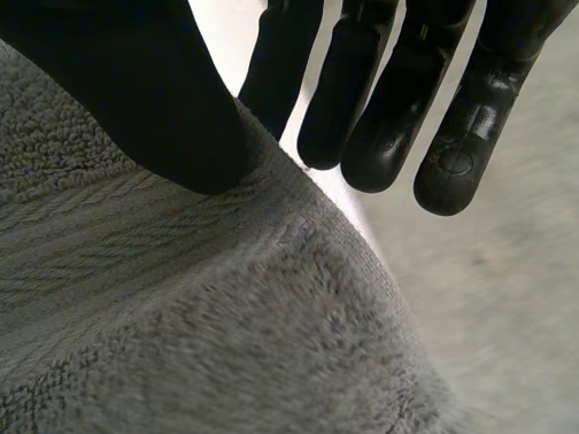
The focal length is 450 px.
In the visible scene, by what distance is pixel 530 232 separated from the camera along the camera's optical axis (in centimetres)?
48.6

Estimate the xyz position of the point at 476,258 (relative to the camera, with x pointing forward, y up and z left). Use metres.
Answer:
(0.514, -0.048, -0.215)

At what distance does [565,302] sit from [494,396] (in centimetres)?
13.8

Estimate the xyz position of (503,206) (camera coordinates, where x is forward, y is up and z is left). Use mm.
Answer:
(495, 12, -239)

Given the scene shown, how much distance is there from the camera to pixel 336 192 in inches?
21.22

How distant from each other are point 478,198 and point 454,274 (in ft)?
0.31

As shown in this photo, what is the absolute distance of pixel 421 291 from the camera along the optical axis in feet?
1.79

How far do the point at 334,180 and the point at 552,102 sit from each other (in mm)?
250

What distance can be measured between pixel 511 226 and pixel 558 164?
0.08m

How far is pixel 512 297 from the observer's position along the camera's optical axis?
1.640ft

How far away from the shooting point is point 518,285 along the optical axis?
1.627 ft

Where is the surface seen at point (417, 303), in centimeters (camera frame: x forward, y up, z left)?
(55.0, -10.5, -15.6)

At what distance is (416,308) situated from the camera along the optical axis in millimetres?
551

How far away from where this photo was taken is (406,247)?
21.62 inches

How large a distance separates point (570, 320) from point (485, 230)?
0.424 feet

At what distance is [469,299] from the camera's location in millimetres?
521

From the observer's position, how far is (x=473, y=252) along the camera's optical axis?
51.4 cm

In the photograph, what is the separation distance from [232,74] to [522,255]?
36.4cm
